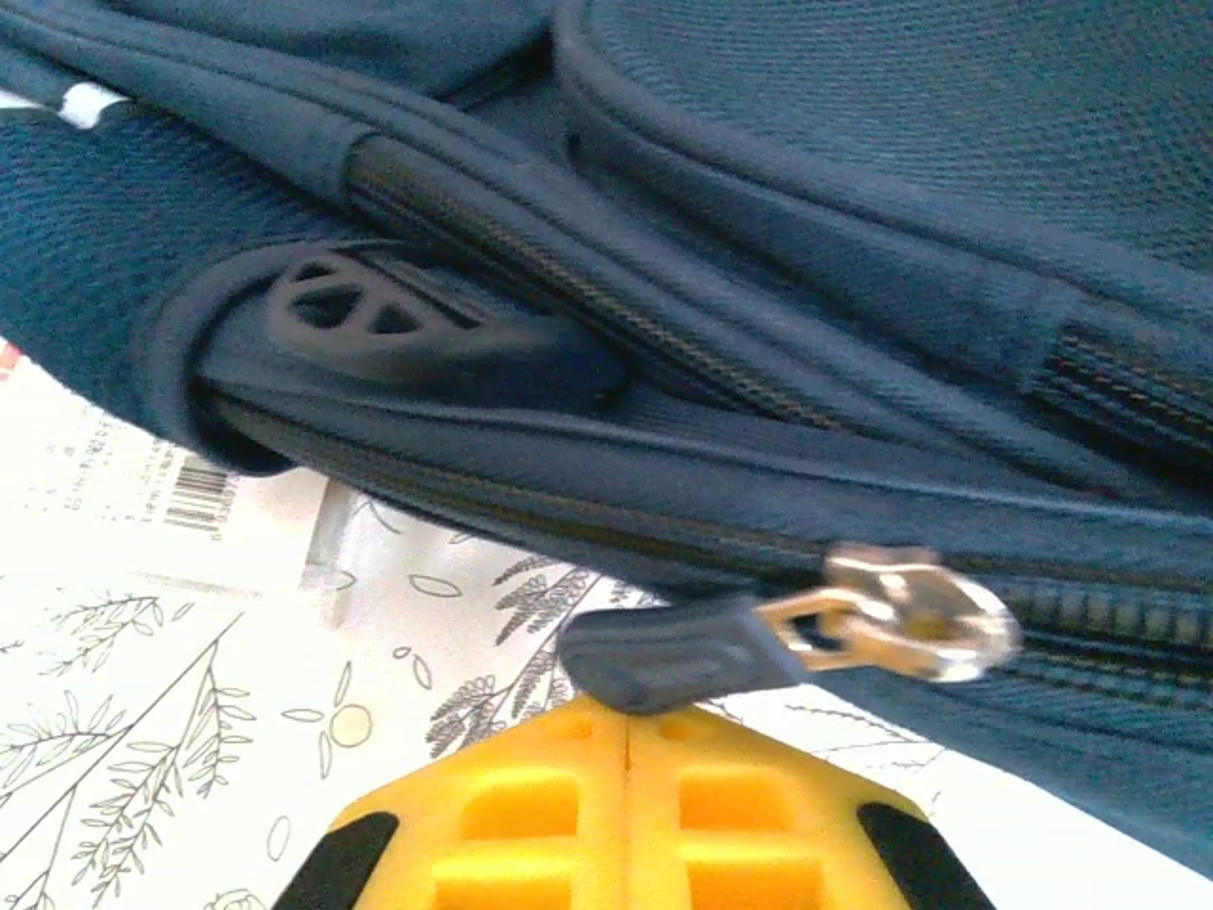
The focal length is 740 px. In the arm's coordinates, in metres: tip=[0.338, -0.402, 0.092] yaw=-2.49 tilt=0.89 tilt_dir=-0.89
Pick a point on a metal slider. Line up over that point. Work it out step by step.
Metal slider: pixel (912, 611)
Where the gripper would land: (627, 726)
Error right in the image ≈ 0.024 m
Error up in the image ≈ 0.005 m
Image right, in the arm's axes = (cos(yaw), sin(yaw)) = (cos(-2.49), sin(-2.49)) = (-0.795, -0.606)
Image up, in the arm's axes = (-sin(yaw), cos(yaw)) = (0.606, -0.795)
Move = error right × image right + error up × image up = 0.024 × (-0.795, -0.606) + 0.005 × (0.606, -0.795) = (-0.016, -0.019) m
New position = tip + move = (0.338, -0.402) + (-0.016, -0.019) = (0.322, -0.421) m
Distance to move = √((-0.016)² + (-0.019)²) = 0.025 m
Lined up before moving (within 0.02 m)? 0.025 ≥ 0.02, so no
